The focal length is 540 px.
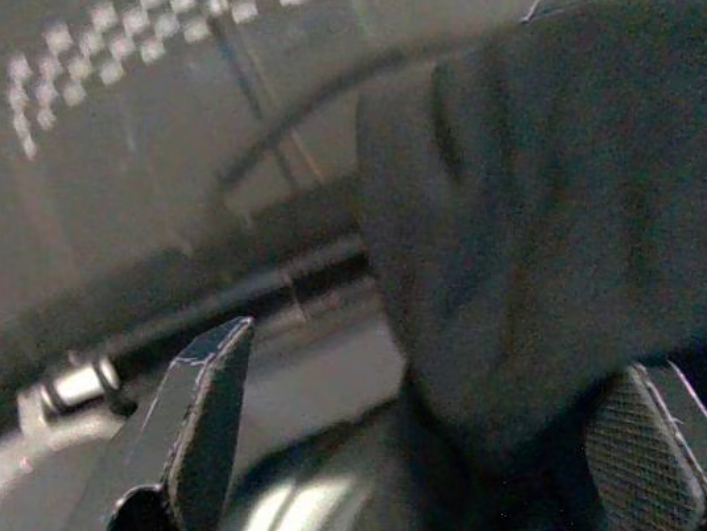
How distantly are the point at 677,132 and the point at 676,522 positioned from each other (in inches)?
2.33

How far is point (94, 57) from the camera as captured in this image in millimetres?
223

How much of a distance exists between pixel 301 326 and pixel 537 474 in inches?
8.06

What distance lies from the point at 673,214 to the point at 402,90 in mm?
64

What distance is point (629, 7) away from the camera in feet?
0.330

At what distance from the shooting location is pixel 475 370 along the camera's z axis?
0.096 m

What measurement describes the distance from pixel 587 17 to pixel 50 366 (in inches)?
10.74

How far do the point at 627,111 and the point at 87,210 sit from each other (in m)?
0.230

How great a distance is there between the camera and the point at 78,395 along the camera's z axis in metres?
0.259

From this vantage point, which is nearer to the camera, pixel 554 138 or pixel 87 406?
pixel 554 138

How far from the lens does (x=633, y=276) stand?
0.084 m

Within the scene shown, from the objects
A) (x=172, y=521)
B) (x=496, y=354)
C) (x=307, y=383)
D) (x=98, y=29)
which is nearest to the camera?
(x=172, y=521)

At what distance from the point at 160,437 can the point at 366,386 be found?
263 millimetres

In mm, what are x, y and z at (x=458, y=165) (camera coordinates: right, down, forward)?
(21, -20, 107)

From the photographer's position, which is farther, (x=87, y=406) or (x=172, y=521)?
(x=87, y=406)

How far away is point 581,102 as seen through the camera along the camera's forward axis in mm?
97

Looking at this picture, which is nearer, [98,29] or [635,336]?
[635,336]

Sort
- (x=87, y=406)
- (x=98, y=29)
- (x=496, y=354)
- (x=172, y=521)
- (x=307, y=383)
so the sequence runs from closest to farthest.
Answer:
(x=172, y=521) → (x=496, y=354) → (x=98, y=29) → (x=87, y=406) → (x=307, y=383)

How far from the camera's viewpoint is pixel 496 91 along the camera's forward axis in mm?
105

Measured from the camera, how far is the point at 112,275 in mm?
261

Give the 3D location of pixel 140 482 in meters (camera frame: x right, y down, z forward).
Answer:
(-0.026, 0.027, 0.064)

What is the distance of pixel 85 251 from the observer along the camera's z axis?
25.2 cm

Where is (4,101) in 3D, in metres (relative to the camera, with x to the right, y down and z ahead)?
(-0.145, -0.068, 0.216)
